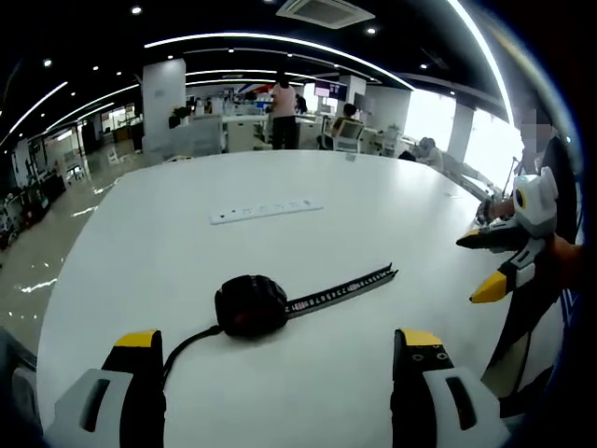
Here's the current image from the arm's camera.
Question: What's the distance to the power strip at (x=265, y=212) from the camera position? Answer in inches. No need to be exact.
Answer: 19 in

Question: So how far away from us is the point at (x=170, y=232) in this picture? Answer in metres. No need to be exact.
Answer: 0.40 m

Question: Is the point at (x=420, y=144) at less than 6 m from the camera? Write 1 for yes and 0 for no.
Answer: 1

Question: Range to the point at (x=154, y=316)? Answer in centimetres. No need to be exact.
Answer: 24 cm

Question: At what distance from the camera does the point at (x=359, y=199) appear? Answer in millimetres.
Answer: 611 mm

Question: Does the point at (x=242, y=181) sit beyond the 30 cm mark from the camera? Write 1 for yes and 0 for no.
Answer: 1

